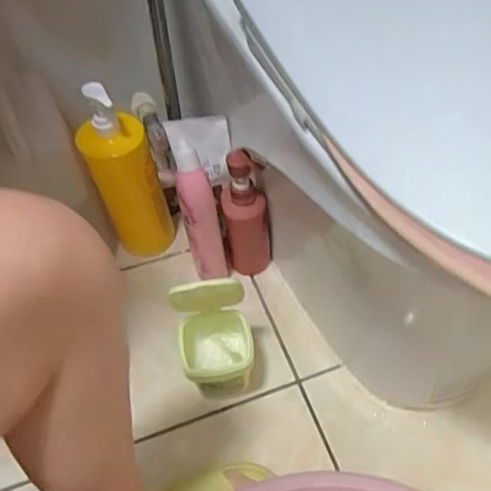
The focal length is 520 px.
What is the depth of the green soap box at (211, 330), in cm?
71.2
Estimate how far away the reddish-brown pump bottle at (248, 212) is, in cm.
80.5
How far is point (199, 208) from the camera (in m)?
0.74
